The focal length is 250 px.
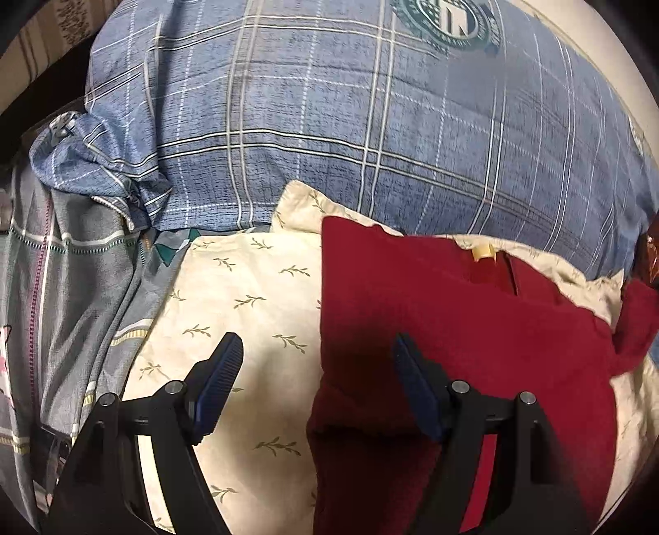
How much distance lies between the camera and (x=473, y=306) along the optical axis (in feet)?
0.620

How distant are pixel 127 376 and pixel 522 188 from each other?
0.460m

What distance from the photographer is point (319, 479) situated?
0.098m

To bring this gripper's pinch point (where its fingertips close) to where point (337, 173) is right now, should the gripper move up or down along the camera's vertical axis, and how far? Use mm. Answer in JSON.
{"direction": "up", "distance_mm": 134}

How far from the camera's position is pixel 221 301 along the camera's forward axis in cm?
19.4

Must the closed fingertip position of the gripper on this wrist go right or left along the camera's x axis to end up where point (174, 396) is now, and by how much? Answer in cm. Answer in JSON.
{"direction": "left", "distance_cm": 4.7}

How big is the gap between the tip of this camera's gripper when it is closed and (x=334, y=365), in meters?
0.025

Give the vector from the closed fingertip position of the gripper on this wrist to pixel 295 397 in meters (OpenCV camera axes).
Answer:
(-0.014, 0.044, 0.011)

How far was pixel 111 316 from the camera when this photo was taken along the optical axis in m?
0.174

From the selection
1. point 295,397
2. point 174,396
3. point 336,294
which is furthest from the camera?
point 336,294

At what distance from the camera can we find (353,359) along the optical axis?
14.1cm

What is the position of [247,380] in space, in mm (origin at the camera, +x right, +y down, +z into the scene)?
(-44, 69, 143)

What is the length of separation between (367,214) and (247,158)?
14.4 centimetres

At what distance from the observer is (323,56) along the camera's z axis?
0.646 ft

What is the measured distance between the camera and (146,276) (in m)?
0.204

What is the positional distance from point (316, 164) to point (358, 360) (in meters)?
0.192

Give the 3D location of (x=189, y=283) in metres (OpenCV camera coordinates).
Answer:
(-0.117, 0.012, 0.210)

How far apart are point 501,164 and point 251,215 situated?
12.22 inches

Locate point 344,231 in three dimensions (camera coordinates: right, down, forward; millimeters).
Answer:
(21, -31, 200)

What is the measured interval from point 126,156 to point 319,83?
23.7 centimetres

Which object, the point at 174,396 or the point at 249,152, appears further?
the point at 249,152

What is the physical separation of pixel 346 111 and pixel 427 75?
10.6cm

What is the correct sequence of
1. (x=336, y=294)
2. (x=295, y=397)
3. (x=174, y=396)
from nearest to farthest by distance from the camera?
1. (x=174, y=396)
2. (x=295, y=397)
3. (x=336, y=294)

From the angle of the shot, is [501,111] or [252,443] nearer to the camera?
[252,443]

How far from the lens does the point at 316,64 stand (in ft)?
0.661

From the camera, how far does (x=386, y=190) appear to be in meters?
0.254
